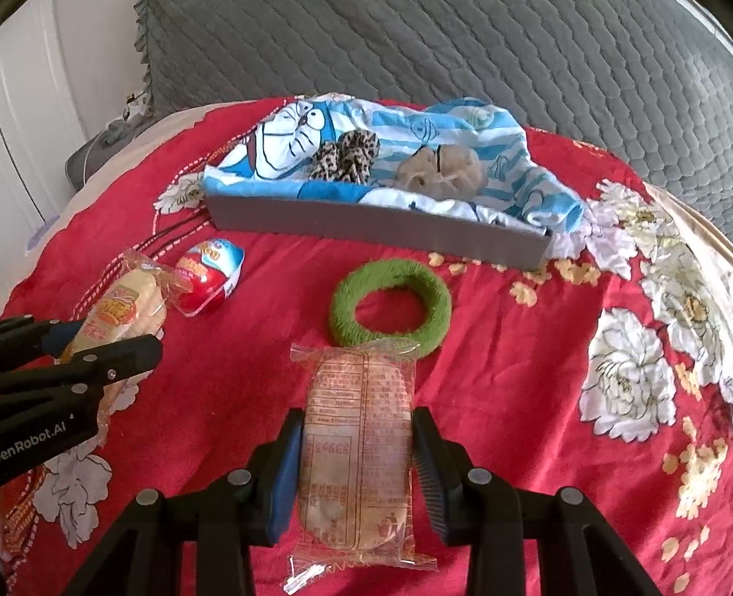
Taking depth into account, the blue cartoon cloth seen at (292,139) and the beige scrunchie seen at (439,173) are 20.3 centimetres apart.
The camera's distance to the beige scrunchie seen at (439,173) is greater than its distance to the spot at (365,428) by 15.9 centimetres.
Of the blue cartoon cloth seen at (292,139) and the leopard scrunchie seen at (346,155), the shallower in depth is the leopard scrunchie.
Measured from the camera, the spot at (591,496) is 12.1 centimetres away.
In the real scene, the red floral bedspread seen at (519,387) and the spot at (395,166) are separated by 26.0 centimetres, point to point.
